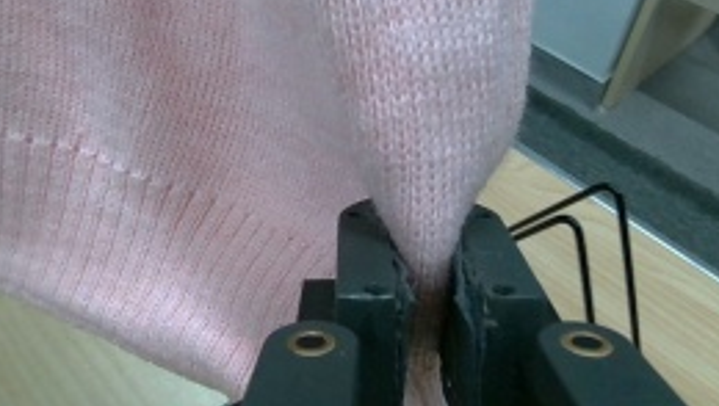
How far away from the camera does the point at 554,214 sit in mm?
449

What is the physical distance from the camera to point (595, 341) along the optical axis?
0.070 metres

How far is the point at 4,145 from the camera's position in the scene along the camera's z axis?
0.131 metres

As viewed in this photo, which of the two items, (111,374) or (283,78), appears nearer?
(283,78)

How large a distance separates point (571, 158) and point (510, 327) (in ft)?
4.473

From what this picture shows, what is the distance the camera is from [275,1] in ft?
0.348

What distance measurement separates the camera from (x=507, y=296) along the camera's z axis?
7.6cm

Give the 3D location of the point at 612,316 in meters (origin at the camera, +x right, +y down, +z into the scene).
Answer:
(0.167, 0.075, 0.393)

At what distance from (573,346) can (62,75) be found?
0.115 m

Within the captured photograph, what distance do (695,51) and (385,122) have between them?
1.862 m

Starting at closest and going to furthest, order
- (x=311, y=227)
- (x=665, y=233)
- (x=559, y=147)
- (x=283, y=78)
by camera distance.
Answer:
(x=283, y=78) → (x=311, y=227) → (x=665, y=233) → (x=559, y=147)

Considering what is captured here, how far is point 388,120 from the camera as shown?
0.268 ft

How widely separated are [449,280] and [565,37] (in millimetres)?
1502

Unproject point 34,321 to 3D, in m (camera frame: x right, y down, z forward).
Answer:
(-0.202, 0.074, 0.374)

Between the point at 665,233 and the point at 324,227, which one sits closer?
the point at 324,227

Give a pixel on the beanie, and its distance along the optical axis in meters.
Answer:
(194, 87), 0.133 meters

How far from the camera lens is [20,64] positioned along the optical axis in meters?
0.123

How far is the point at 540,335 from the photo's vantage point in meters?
0.070
